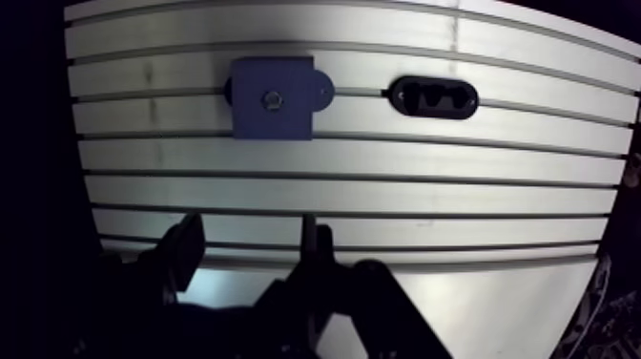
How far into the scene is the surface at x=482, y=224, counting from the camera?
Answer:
It's roughly 45.7 centimeters from the lens.
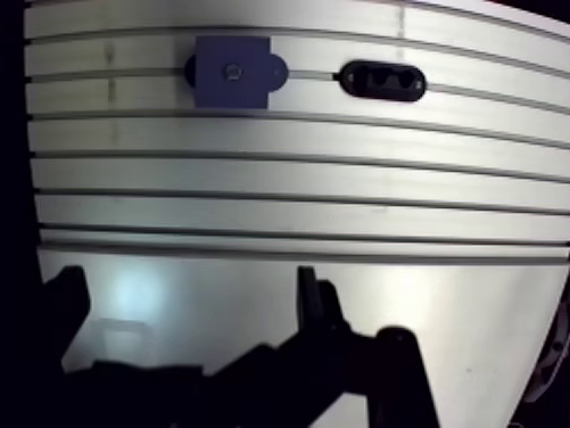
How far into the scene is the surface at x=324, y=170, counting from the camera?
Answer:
It's roughly 52.9 centimeters from the lens.
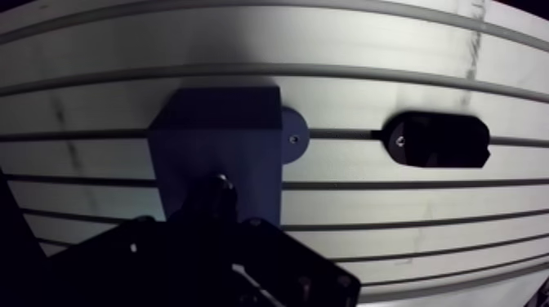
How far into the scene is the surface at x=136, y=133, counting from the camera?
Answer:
It's roughly 24.5 centimeters from the lens.
